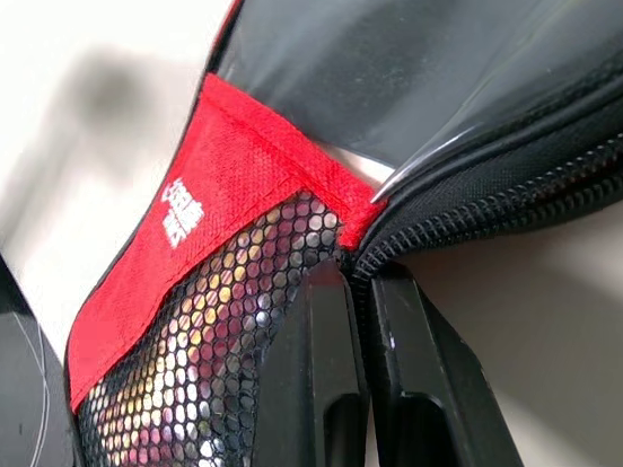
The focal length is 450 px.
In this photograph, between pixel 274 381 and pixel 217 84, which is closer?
pixel 274 381

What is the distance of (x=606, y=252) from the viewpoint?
3.38 inches

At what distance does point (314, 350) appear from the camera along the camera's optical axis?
2.60 inches

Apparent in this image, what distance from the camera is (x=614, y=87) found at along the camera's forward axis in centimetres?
6.7

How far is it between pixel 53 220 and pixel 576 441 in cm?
26.8

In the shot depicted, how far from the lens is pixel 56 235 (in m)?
0.249

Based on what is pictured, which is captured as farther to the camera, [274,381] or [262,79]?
[262,79]

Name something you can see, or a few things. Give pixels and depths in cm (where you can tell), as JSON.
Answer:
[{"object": "red panel", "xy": [248, 176], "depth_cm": 12.2}, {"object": "mesh", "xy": [195, 355]}]

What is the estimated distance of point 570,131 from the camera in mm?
68

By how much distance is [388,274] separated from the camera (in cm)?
8.0

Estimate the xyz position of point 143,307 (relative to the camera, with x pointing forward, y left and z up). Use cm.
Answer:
(14.1, 5.3, -2.4)

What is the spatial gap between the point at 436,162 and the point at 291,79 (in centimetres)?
7.9

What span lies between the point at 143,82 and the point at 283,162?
160 mm

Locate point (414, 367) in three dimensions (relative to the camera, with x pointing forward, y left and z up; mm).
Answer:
(65, -15, -20)

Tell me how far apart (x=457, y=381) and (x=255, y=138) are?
8.6cm

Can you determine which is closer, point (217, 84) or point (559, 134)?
point (559, 134)

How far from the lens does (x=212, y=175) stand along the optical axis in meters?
0.132

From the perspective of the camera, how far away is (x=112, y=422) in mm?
136
